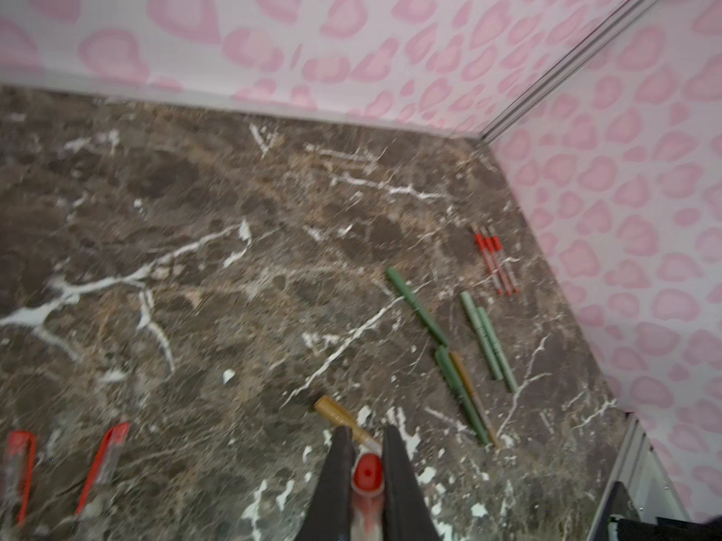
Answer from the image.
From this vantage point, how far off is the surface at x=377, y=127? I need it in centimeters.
about 53.8 centimetres
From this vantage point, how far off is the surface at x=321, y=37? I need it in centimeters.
about 39.2 centimetres
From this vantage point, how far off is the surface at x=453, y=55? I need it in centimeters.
about 51.6 centimetres
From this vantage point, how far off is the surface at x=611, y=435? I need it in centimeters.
about 60.9 centimetres
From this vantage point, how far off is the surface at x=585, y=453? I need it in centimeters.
about 53.7 centimetres
